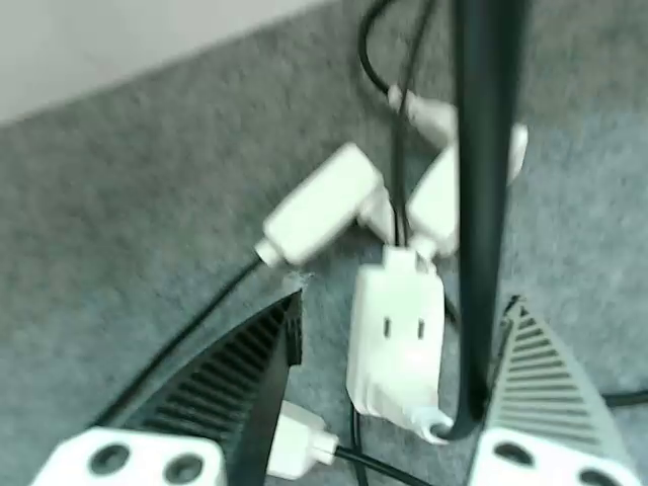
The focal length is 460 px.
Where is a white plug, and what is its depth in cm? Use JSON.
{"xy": [397, 318], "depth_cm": 15.1}
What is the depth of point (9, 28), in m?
0.188
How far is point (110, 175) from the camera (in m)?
0.230
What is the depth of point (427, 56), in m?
0.209
